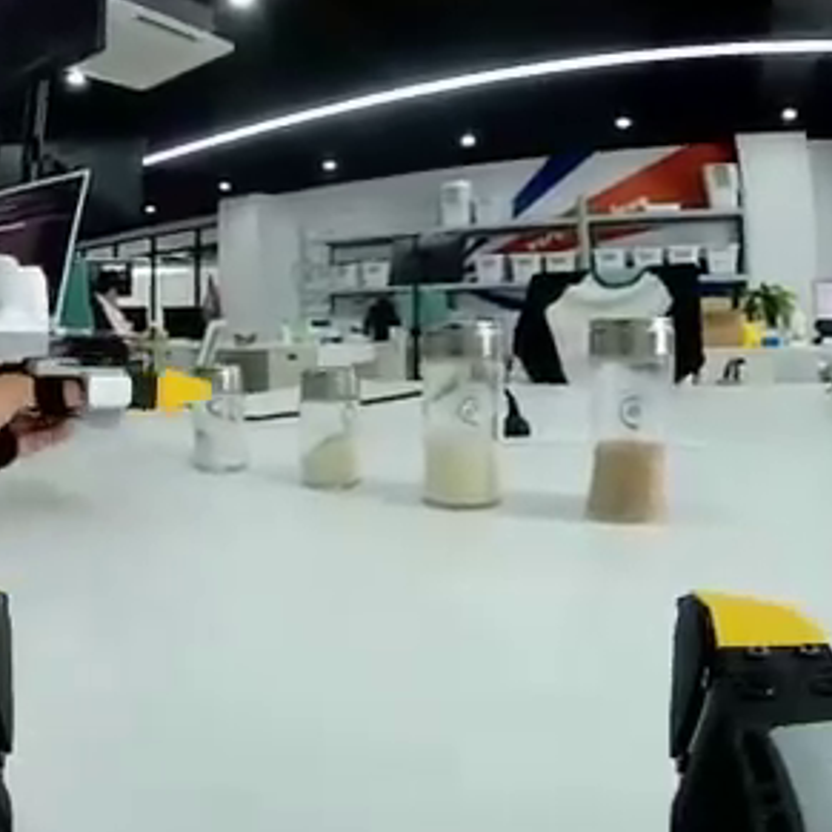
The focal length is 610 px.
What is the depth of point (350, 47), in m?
4.013
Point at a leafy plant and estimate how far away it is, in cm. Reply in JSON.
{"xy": [770, 304], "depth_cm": 249.5}
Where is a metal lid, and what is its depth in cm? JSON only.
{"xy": [321, 387], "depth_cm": 43.7}
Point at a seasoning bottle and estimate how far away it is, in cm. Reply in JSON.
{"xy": [458, 358], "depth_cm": 37.3}
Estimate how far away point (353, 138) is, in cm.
544.6
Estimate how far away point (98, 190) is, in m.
1.985
